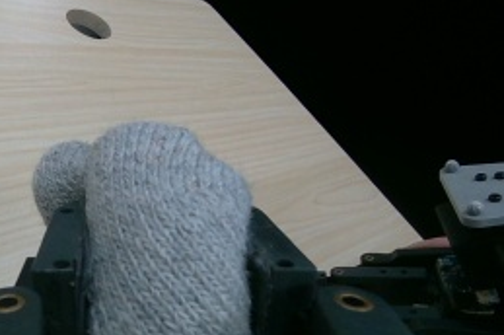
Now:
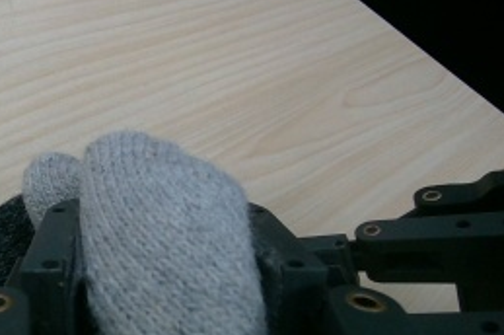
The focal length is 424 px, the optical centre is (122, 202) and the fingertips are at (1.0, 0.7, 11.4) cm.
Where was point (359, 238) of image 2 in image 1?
[331, 276]
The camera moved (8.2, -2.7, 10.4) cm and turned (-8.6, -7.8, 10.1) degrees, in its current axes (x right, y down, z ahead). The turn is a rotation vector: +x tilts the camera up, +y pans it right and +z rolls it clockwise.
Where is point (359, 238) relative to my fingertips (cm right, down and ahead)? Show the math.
Same point in image 1: (331, 276)
Lens distortion: small
Corrected for the turn = (331, 276) rotated by (8.6, 7.8, -10.1) degrees = (411, 170)
Disparity in y = 170 − 238 = -68 px
Pixels from centre = 170 − 202 = -32 px
Depth = (focal length × move down − pixels from centre × move ahead) / disparity = (424 × (-2.7) − (-32) × 10.4) / (-68) = (-1144.8 − (-332.8)) / (-68) = -812 / (-68) = 11.9 cm
Right of the camera = (x − centre x) × depth / focal length = (359 − 122) × 11.9 / 424 = 6.7 cm
Down from the camera = (y − centre y) × depth / focal length = (238 − 202) × 11.9 / 424 = 1.0 cm
Offset = (right, down, depth) − fingertips = (6.7, 1.0, 11.9) − (1.0, 0.7, 11.4) = (5.7, 0.3, 0.5) cm
Would the fingertips close on that exact spot? no
